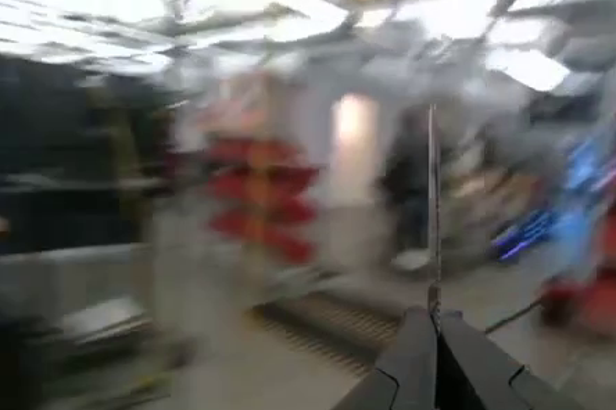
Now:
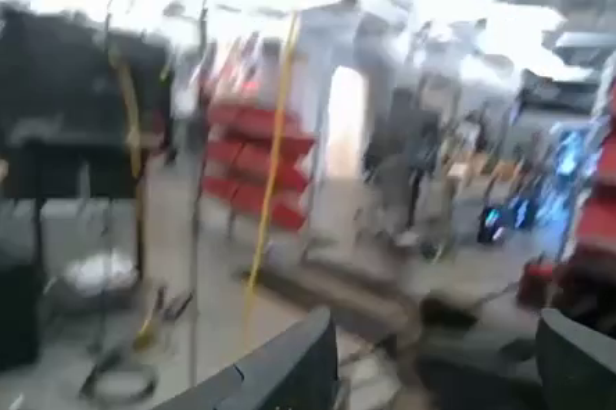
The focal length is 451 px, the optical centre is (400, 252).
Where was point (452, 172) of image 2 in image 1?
[463, 192]
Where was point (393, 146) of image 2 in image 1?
[401, 169]
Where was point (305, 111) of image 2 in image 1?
[310, 141]
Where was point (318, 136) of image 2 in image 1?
[326, 165]
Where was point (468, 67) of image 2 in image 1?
[471, 85]
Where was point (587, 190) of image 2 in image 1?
[605, 202]
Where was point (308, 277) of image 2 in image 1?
[314, 311]
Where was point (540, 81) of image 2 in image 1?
[546, 94]
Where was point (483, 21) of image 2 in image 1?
[481, 39]
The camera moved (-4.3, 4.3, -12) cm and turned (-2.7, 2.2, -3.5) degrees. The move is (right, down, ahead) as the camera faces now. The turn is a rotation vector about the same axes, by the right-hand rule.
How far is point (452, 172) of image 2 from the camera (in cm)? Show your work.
In image 1: (463, 192)
Lens distortion: small
Corrected for the turn = (463, 192) rotated by (2.7, -2.2, 3.5) degrees = (450, 174)
Parallax in x = 450 - 452 = -2 px, too small to triangulate
Depth ≈ 483.5 cm
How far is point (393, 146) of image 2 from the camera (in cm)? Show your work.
In image 1: (401, 169)
Lens distortion: small
Corrected for the turn = (401, 169) rotated by (2.7, -2.2, 3.5) degrees = (389, 146)
Parallax in x = 389 - 393 = -4 px, too small to triangulate
Depth ≈ 428.3 cm
